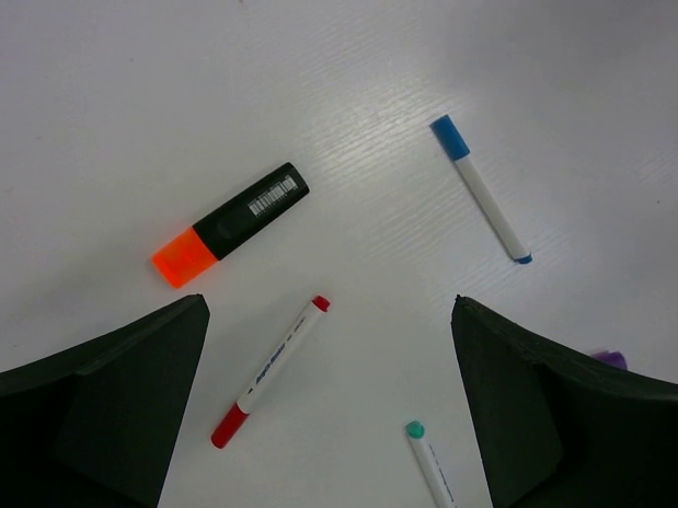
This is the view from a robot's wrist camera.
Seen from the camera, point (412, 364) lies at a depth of 31.0cm.
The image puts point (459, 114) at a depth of 29.4cm.
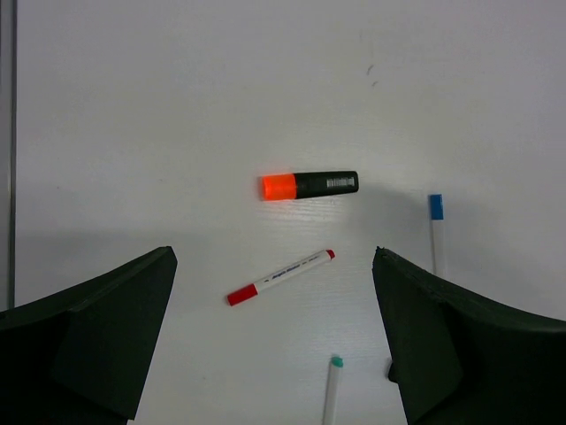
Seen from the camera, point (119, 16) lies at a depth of 33.0cm.
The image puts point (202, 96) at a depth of 34.9cm.
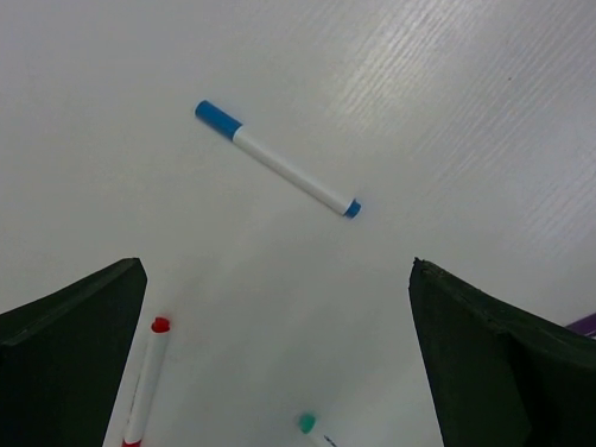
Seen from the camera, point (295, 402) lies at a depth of 32.1cm.
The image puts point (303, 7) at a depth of 28.7cm.
